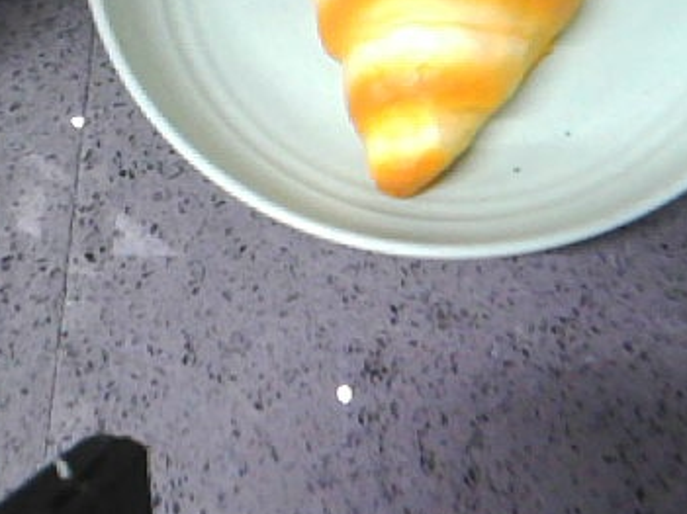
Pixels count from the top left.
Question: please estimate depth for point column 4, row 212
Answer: 27.5 cm

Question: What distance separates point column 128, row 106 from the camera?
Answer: 27.7 cm

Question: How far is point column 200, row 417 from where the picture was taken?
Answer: 25.4 cm

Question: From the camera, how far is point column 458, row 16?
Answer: 22.6 cm

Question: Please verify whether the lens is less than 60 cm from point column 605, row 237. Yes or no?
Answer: yes

